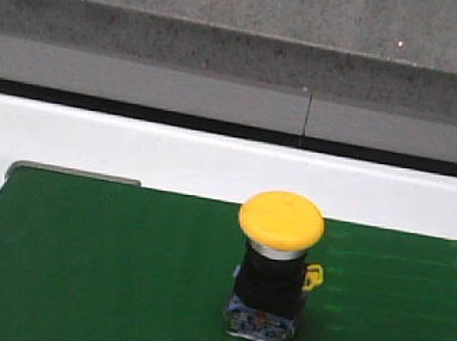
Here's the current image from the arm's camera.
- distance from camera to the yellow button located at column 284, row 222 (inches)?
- It's 12.0 in away.
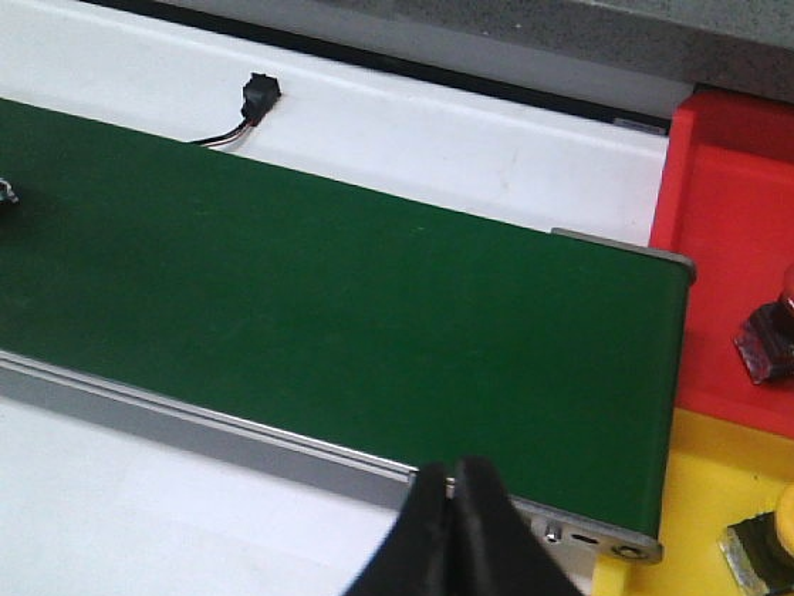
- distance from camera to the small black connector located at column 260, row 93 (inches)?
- It's 20.4 in away.
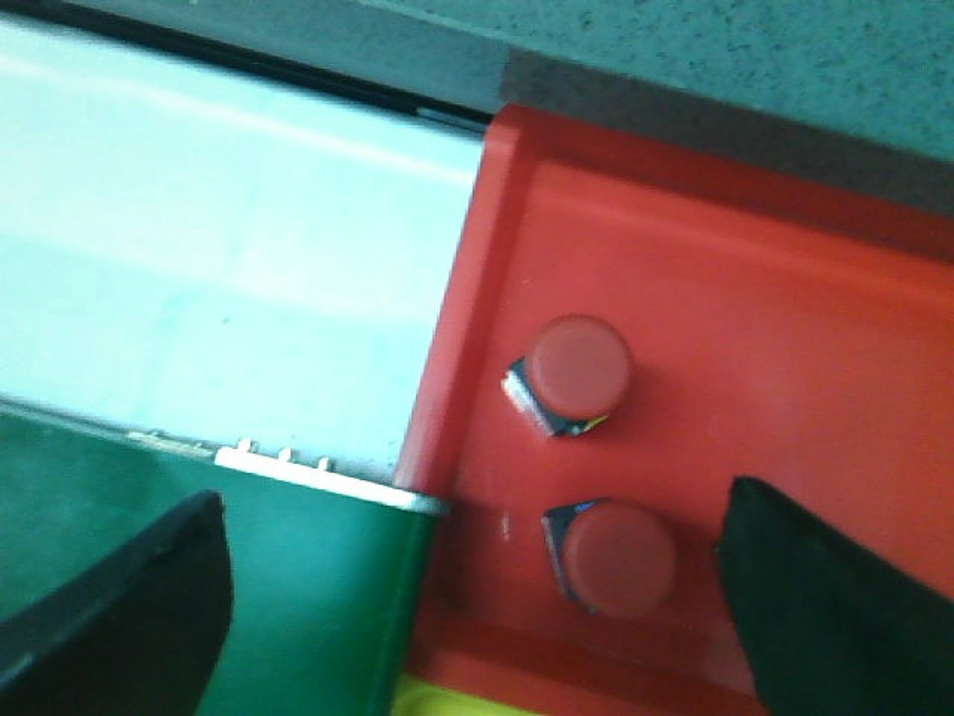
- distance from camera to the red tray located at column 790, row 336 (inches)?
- It's 13.2 in away.
